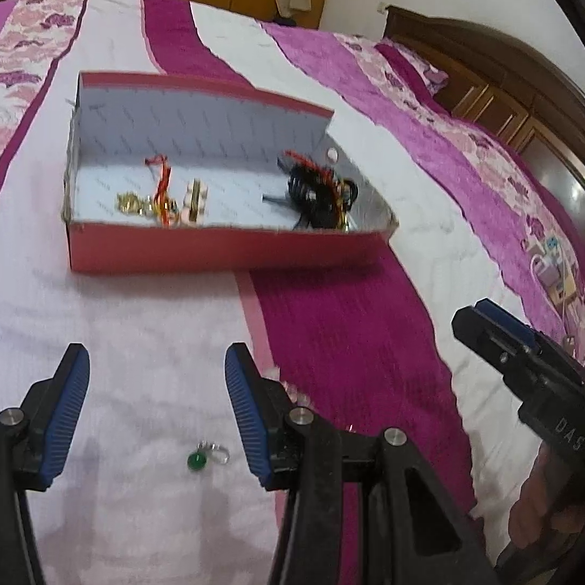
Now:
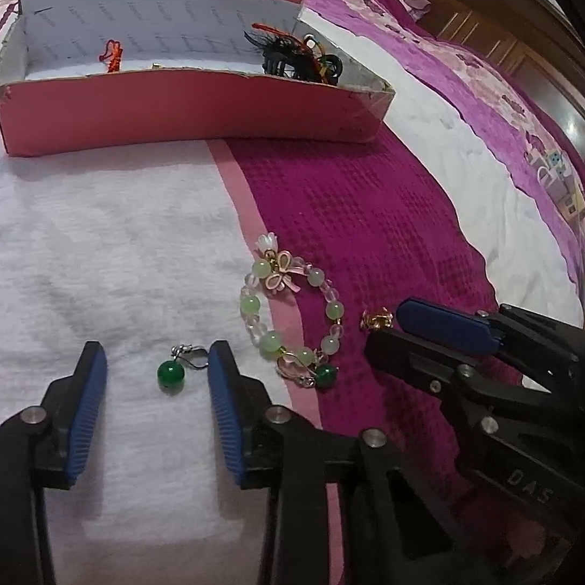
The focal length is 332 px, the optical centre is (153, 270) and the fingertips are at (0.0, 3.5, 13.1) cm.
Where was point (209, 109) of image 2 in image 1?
[241, 253]
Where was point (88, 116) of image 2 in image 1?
[144, 253]
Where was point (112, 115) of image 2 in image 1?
[163, 254]
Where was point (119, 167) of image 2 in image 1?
[164, 295]
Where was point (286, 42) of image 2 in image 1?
[312, 170]
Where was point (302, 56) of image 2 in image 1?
[323, 186]
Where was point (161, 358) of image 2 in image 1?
[190, 451]
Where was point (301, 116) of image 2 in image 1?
[313, 255]
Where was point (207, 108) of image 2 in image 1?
[239, 252]
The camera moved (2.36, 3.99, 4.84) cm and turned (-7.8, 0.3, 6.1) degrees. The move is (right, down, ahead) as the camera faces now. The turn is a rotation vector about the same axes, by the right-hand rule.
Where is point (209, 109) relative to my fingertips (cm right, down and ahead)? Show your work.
Same point in image 1: (241, 253)
Lens distortion: too large to triangulate
Depth by eye ~ 16.2 cm
Right of the camera ~ 3.0 cm
Down from the camera ~ -8.7 cm
Offset = (right, down, depth) - fingertips = (3.0, -8.7, 16.2) - (0.0, 3.5, 13.1) = (3.0, -12.2, 3.1) cm
Is that point where the fingertips would close? no
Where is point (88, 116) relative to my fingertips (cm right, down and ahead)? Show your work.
Same point in image 1: (144, 253)
Lens distortion: too large to triangulate
Depth by eye ~ 15.2 cm
Right of the camera ~ -3.3 cm
Down from the camera ~ -7.8 cm
Offset = (right, down, depth) - fingertips = (-3.3, -7.8, 15.2) - (0.0, 3.5, 13.1) = (-3.3, -11.3, 2.1) cm
Is that point where the fingertips would close? no
